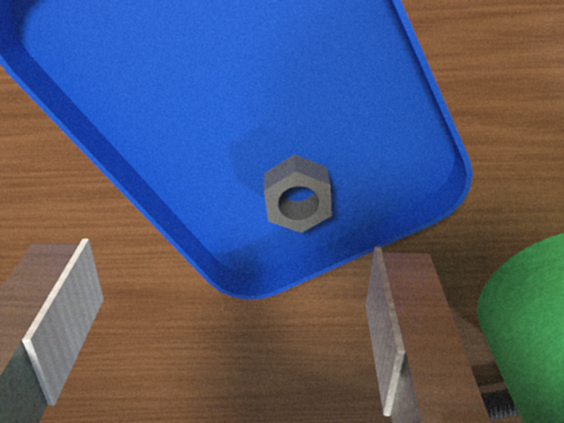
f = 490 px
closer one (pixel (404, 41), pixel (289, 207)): pixel (404, 41)
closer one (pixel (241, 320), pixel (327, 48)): pixel (327, 48)
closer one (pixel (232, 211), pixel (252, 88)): pixel (252, 88)
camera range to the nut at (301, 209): 20.5 centimetres
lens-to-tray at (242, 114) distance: 18.7 centimetres
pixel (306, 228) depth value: 20.2 centimetres
